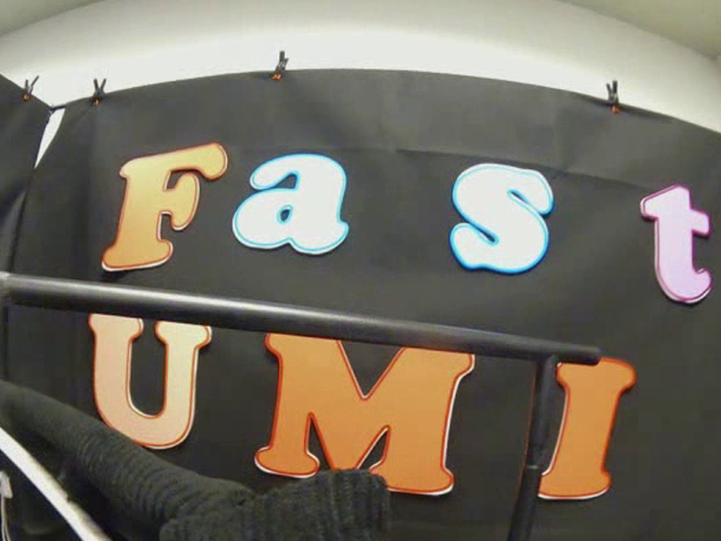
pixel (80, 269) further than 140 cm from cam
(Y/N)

N

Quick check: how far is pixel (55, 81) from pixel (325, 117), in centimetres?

Approximately 94.6 cm

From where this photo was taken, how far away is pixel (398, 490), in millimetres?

Approximately 657 mm

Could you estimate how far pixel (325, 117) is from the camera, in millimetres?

Approximately 924 mm

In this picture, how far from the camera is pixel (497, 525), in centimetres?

Approximately 61.8 cm

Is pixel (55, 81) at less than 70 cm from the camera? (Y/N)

N

